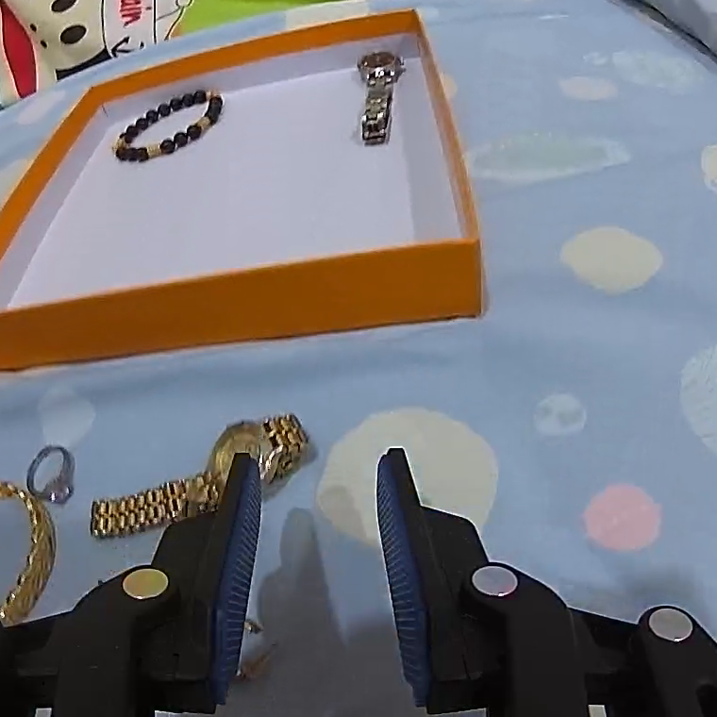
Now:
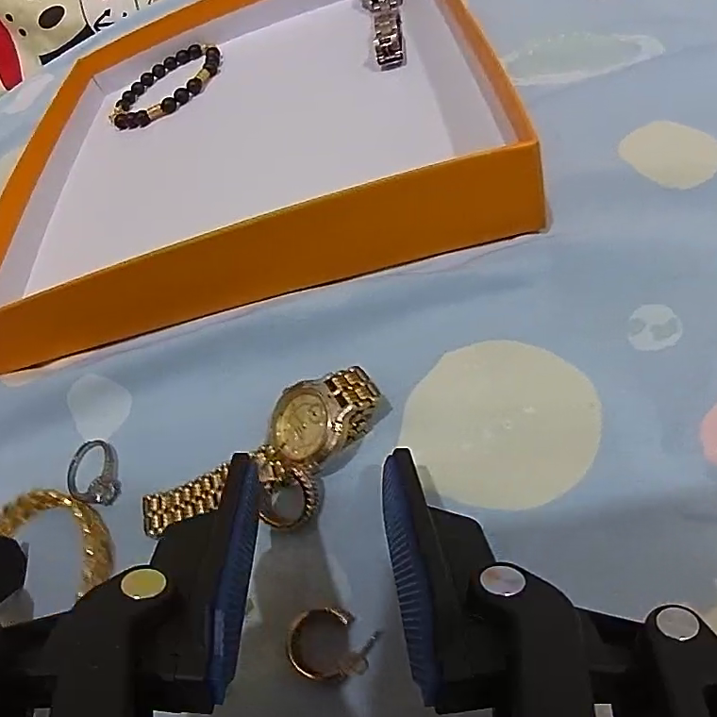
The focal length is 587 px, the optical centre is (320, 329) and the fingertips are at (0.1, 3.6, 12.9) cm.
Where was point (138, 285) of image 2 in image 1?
[116, 313]
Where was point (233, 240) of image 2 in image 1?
[207, 287]
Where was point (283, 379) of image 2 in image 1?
[226, 417]
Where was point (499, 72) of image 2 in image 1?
[461, 166]
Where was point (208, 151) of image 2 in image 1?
[198, 196]
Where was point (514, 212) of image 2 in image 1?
[453, 297]
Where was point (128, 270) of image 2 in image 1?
[110, 299]
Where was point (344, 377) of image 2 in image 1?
[280, 422]
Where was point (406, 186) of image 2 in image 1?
[362, 262]
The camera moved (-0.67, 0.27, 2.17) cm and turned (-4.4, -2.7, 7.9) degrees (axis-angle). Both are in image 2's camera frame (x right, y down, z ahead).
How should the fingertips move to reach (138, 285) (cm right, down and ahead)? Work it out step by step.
Same point in image 1: (116, 313)
Lens distortion: too large to triangulate
Depth by eye ≈ 17.3 cm
Right of the camera ≈ -5.6 cm
Down from the camera ≈ -1.3 cm
From the fingertips = (right, down, depth) − fingertips = (-5.6, -1.3, 17.3) − (0.1, 3.6, 12.9) = (-5.7, -4.9, 4.4) cm
Between the fingers? no
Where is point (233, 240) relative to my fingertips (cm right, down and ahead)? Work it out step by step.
Same point in image 1: (207, 287)
Lens distortion: too large to triangulate
Depth by eye ≈ 15.8 cm
Right of the camera = (x − centre x) × depth / focal length = (233 − 320) × 15.8 / 587 = -2.3 cm
Down from the camera = (y − centre y) × depth / focal length = (240 − 329) × 15.8 / 587 = -2.4 cm
From the fingertips = (right, down, depth) − fingertips = (-2.3, -2.4, 15.8) − (0.1, 3.6, 12.9) = (-2.4, -6.0, 2.9) cm
Between the fingers? no
